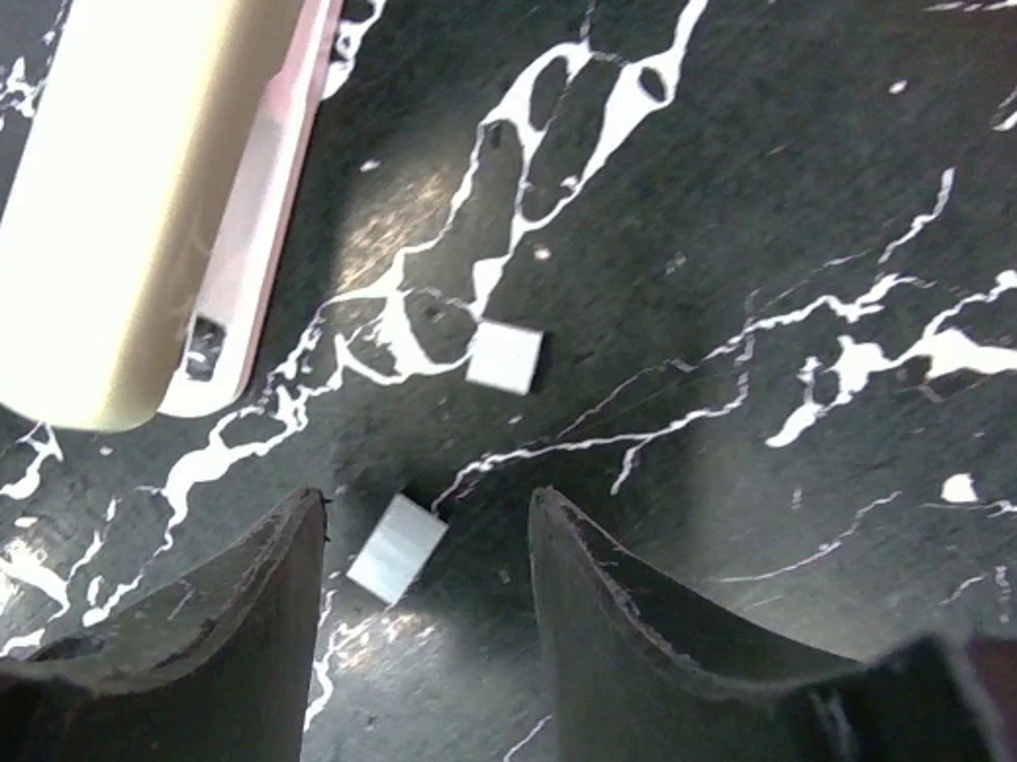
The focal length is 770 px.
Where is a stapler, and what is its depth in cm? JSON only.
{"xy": [157, 169], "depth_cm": 11.4}
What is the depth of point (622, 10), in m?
0.145
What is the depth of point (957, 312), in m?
0.142
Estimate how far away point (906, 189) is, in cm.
14.1
